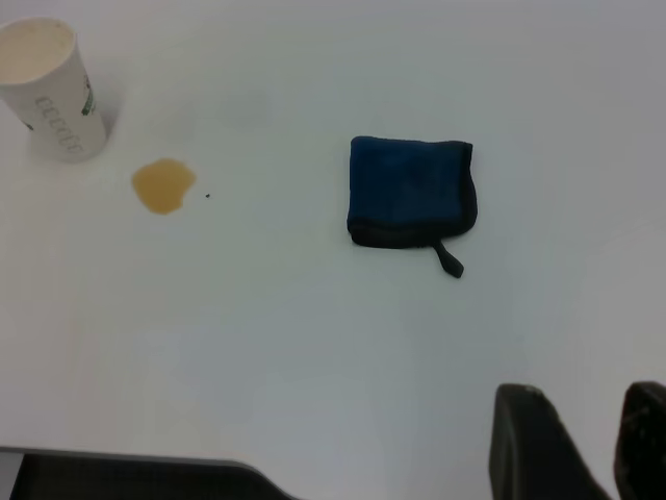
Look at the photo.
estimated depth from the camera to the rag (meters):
0.570
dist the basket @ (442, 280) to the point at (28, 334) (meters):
not found
